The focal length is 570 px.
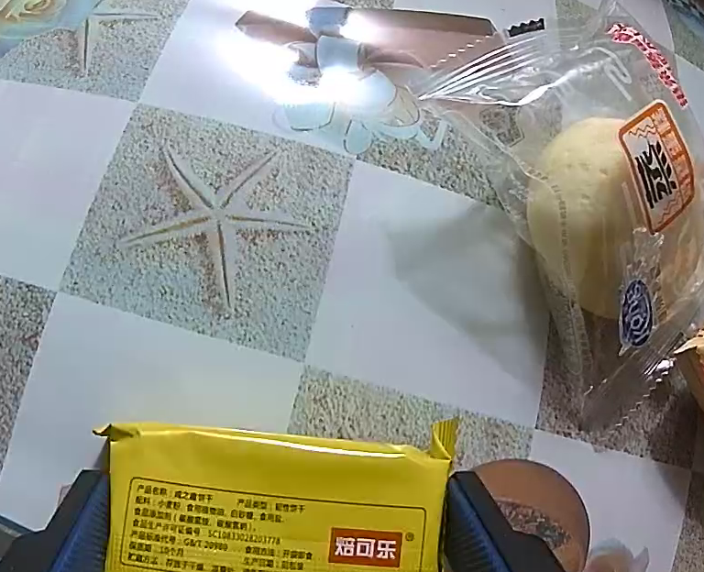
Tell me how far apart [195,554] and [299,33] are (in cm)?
15.7

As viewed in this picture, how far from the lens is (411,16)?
18.7cm

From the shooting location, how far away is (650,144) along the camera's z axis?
127 millimetres

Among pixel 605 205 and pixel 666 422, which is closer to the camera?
pixel 605 205

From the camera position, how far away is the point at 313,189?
0.16 meters

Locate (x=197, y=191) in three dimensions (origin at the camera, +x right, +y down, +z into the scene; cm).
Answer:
(-4.2, -2.6, 14.9)

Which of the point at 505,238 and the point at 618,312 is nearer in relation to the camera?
the point at 618,312

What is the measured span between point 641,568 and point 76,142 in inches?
8.43

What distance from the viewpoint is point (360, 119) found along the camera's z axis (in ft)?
0.55

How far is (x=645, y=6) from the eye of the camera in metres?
0.23

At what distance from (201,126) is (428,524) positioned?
0.12 m

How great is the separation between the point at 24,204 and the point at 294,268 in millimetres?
78

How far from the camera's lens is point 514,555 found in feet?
0.28

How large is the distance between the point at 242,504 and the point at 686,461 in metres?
0.14

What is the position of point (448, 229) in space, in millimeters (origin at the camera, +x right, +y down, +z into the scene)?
(28, -16, 162)

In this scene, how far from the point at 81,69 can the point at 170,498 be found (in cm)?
13.2

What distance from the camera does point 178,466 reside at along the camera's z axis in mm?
107

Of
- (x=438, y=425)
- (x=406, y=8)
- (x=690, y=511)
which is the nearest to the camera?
(x=438, y=425)

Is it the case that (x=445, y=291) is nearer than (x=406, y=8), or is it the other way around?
(x=445, y=291)

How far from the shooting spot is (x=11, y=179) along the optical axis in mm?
138

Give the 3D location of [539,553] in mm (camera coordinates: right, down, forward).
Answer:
(34, 45, 87)

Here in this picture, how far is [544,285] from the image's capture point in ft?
0.53

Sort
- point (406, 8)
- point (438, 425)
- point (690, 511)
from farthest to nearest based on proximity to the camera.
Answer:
point (406, 8)
point (690, 511)
point (438, 425)
